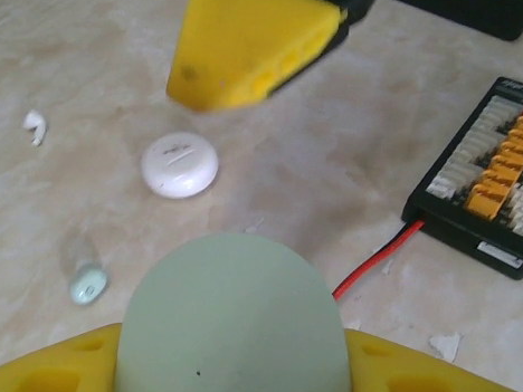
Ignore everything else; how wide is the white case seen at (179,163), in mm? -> 49 mm
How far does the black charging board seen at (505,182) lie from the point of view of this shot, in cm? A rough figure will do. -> 24 cm
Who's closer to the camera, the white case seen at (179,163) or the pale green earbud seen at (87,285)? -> the pale green earbud
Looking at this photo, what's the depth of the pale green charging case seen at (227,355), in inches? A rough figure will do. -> 3 in
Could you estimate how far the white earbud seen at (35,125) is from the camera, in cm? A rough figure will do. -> 33 cm
